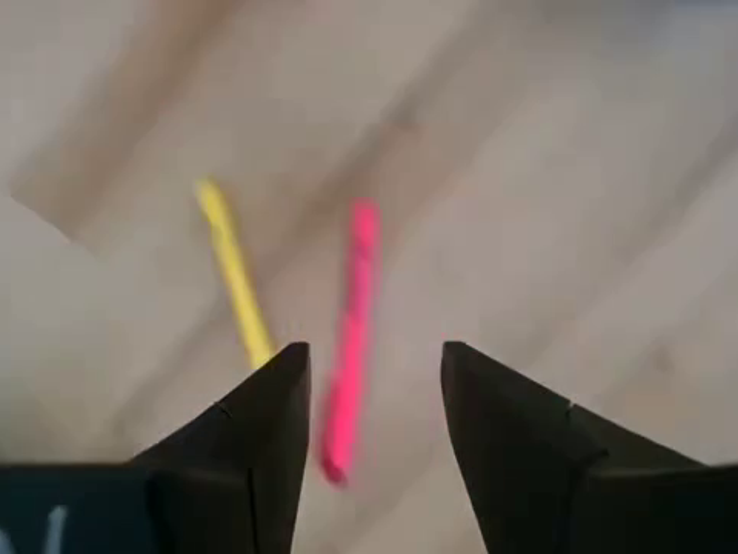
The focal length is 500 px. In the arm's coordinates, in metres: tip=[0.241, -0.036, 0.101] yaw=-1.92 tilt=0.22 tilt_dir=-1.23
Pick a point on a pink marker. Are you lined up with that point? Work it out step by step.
Pink marker: pixel (349, 330)
Where the gripper would land: (314, 273)
Error right in the picture ≈ 0.016 m
Error up in the picture ≈ -0.026 m
Picture right, in the arm's axes = (cos(yaw), sin(yaw)) = (cos(-1.92), sin(-1.92)) = (-0.342, -0.940)
Picture up, in the arm's axes = (-sin(yaw), cos(yaw)) = (0.940, -0.342)
Move = error right · picture right + error up · picture up = 0.016 · (-0.342, -0.940) + (-0.026) · (0.940, -0.342) = (-0.030, -0.006) m
New position = tip + move = (0.241, -0.036) + (-0.030, -0.006) = (0.211, -0.042) m
Length of the move = √((-0.030)² + (-0.006)²) = 0.031 m
Lined up (within 0.02 m)? 0.031 ≥ 0.02, so no
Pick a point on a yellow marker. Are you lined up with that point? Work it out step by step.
Yellow marker: pixel (236, 277)
Where the gripper would land: (314, 273)
Error right in the picture ≈ -0.033 m
Error up in the picture ≈ 0.001 m
Picture right, in the arm's axes = (cos(yaw), sin(yaw)) = (cos(-1.92), sin(-1.92)) = (-0.342, -0.940)
Picture up, in the arm's axes = (-sin(yaw), cos(yaw)) = (0.940, -0.342)
Move = error right · picture right + error up · picture up = -0.033 · (-0.342, -0.940) + 0.001 · (0.940, -0.342) = (0.012, 0.031) m
New position = tip + move = (0.241, -0.036) + (0.012, 0.031) = (0.253, -0.005) m
Length of the move = √(0.012² + 0.031²) = 0.033 m
Lined up (within 0.02 m)? 0.033 ≥ 0.02, so no
